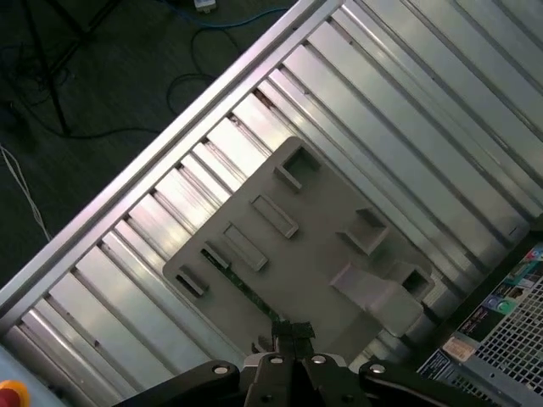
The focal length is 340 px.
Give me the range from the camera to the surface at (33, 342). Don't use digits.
Thirty-six centimetres.
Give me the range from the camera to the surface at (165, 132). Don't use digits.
Thirty-seven centimetres.
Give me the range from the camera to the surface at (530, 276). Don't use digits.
Thirty-three centimetres.
